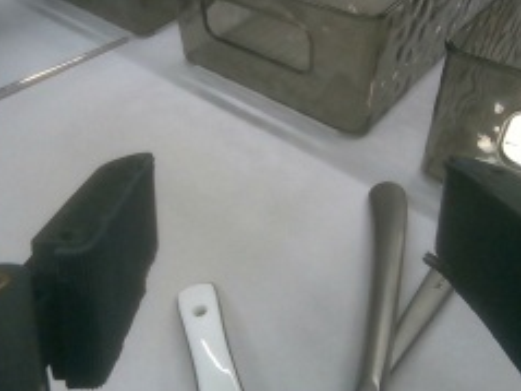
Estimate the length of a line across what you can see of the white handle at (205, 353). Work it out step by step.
Actual size ~ 1.4 cm
Edge pixels: (192, 357), (228, 347)
Apparent size = sqrt((228 - 192)**2 + (357 - 347)**2) = 37 px
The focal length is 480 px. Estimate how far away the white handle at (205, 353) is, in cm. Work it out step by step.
Depth = focal length * actual size / apparent size = 480 * 1.4 / 37 = 18.2 cm
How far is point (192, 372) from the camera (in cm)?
18.5
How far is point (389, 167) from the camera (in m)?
0.26
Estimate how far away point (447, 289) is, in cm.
20.2
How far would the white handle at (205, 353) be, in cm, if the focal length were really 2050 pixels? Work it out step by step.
Depth = focal length * actual size / apparent size = 2050 * 1.4 / 37 = 77.6 cm
